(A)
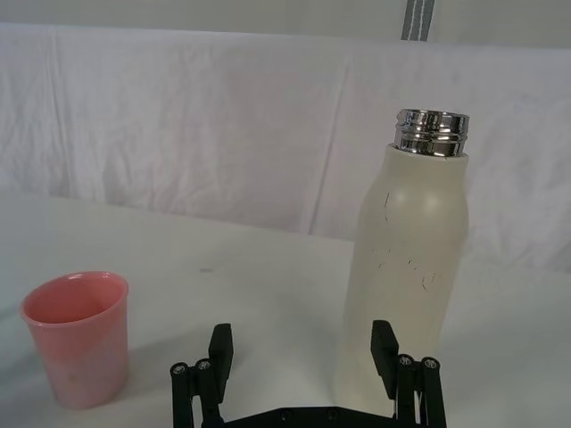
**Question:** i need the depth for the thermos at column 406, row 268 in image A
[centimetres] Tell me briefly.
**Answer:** It's roughly 20.4 centimetres from the lens.

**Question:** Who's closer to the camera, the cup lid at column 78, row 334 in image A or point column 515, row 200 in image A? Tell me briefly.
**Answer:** The cup lid at column 78, row 334 in image A is closer.

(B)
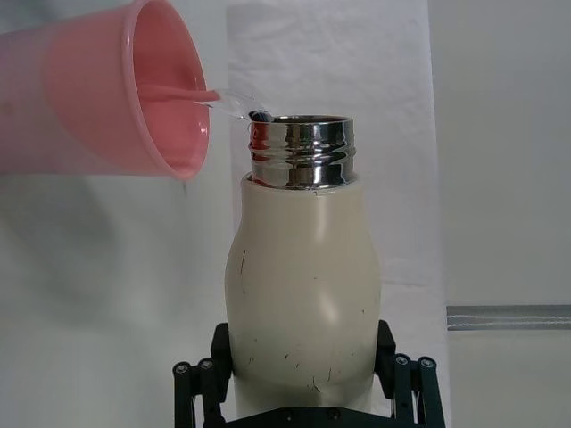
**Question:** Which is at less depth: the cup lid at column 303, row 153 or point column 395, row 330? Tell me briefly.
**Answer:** Going with the cup lid at column 303, row 153.

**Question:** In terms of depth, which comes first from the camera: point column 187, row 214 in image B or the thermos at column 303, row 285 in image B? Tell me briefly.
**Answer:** The thermos at column 303, row 285 in image B is nearer the lens.

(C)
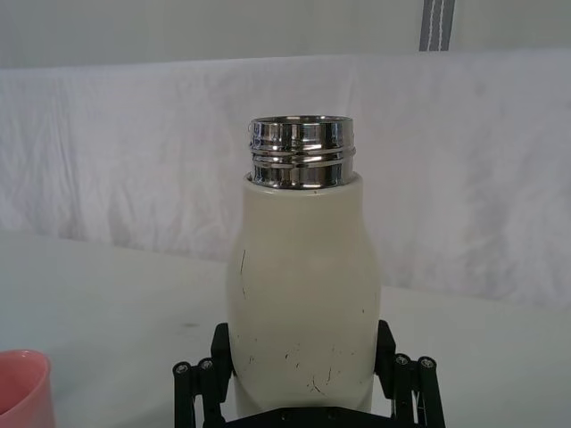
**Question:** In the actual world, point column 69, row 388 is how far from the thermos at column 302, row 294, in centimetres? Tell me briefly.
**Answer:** Roughly 29.5 centimetres in a straight line.

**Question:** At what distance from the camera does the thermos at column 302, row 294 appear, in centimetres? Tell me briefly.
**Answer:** The camera is 13.3 centimetres from the thermos at column 302, row 294.

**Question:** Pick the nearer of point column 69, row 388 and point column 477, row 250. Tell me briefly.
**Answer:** It looks like point column 69, row 388 is nearer.

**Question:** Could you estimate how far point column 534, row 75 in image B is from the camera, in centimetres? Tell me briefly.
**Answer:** Around 74.7 centimetres.

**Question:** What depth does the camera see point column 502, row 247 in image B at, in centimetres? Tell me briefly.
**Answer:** Looks like 74.2 centimetres.

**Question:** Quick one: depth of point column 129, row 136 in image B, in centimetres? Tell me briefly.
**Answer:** 11.4 centimetres, roughly.

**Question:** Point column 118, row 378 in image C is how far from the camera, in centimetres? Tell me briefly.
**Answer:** Close to 32.2 centimetres.

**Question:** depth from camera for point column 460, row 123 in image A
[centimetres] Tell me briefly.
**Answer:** Its depth is about 19.2 centimetres.

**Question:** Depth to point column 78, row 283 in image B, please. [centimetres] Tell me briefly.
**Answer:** Roughly 19.4 centimetres.

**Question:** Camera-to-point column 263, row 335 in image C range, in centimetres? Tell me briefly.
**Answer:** 14.0 centimetres, roughly.

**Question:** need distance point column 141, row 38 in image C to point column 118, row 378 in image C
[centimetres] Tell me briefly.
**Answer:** approx 79.5 centimetres

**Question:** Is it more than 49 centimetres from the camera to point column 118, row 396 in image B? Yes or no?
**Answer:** no

